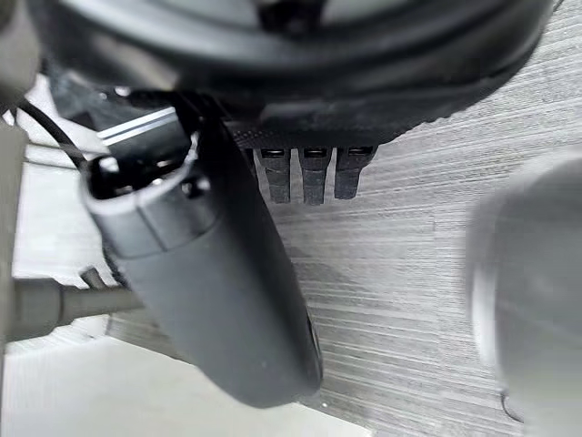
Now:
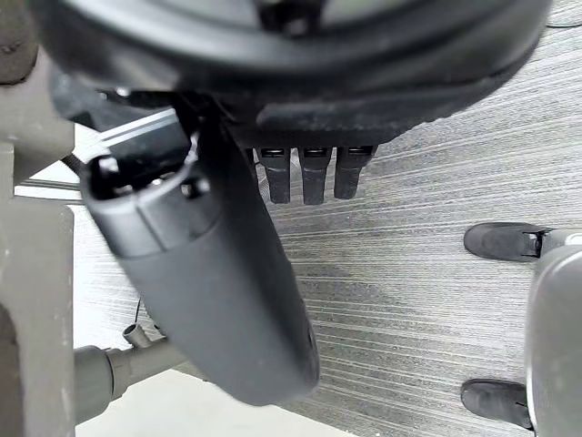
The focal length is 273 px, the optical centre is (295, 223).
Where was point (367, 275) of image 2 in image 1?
[325, 256]
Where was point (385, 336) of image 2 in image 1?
[336, 312]
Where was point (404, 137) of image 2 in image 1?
hidden
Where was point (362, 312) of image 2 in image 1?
[318, 290]
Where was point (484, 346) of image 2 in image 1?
[419, 320]
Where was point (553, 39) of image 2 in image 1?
hidden
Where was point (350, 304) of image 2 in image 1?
[308, 282]
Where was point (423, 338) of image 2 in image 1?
[369, 313]
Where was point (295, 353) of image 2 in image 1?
on the gripper
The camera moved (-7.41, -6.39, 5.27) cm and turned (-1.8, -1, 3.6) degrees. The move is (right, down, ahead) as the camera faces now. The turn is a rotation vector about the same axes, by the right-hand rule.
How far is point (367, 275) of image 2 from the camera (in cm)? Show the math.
Match in image 1: (325, 256)
Lens distortion: small
Without the rotation = (325, 256) rotated by (1.8, 1, -3.6) degrees = (331, 245)
Disparity in x = 331 - 367 = -36 px
Pixels from centre = 331 - 295 = 36 px
Depth = (focal length * move right - pixels from centre * move ahead) / disparity = (273 * (-7.41) - 36 * 5.27) / (-36) = (-2022.93 - 189.72) / (-36) = -2212.65 / (-36) = 61.5 cm
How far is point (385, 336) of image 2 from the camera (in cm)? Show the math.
Match in image 1: (336, 312)
Lens distortion: small
Without the rotation = (336, 312) rotated by (1.8, 1, -3.6) degrees = (346, 300)
Disparity in x = 346 - 385 = -39 px
Pixels from centre = 346 - 295 = 51 px
Depth = (focal length * move right - pixels from centre * move ahead) / disparity = (273 * (-7.41) - 51 * 5.27) / (-39) = (-2022.93 - 268.77) / (-39) = -2291.7 / (-39) = 58.8 cm
